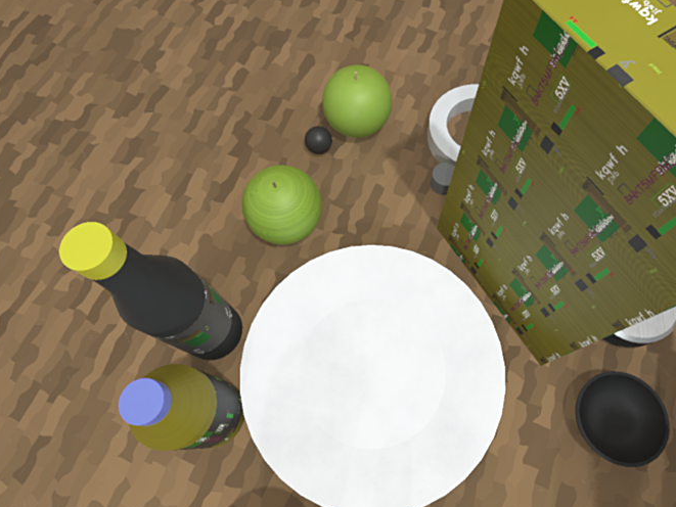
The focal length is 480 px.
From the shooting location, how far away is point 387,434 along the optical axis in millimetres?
443

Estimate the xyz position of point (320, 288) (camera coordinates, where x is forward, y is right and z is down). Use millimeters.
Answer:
(492, -17, 37)

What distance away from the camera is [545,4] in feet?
0.743

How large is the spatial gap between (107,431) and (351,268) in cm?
28.2

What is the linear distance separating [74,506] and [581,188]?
0.498 metres

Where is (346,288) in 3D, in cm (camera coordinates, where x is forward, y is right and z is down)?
(49.3, 0.9, 3.7)

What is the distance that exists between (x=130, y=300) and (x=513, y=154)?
10.82 inches

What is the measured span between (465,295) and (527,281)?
8.8 cm

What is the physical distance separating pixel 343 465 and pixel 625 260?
0.298m

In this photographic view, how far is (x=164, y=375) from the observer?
0.359 m

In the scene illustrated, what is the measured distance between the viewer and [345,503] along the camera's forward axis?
0.411m

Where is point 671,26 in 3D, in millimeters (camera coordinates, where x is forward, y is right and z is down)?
(217, 158, -108)

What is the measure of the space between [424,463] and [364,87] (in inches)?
14.94

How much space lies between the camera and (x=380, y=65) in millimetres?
607

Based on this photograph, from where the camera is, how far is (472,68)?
59.6cm

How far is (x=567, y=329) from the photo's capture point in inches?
14.60

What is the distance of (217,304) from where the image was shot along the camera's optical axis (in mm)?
418

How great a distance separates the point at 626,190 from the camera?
237 mm
